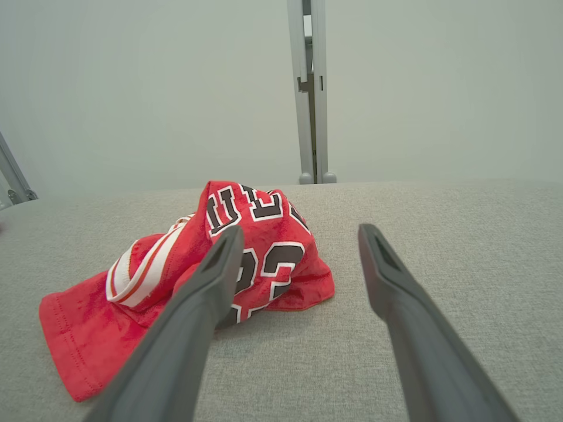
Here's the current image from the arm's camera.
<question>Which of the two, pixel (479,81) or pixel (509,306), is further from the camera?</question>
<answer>Pixel (479,81)</answer>
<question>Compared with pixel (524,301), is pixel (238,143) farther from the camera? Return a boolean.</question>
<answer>True</answer>
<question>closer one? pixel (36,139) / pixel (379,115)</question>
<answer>Pixel (379,115)</answer>
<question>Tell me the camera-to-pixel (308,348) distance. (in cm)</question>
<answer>Around 21.8 cm</answer>
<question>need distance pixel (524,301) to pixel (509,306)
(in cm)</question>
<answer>Around 1.6 cm</answer>
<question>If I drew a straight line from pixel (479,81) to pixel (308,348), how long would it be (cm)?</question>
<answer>Around 76.2 cm</answer>
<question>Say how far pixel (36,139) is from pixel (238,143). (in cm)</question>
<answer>Around 65.3 cm</answer>
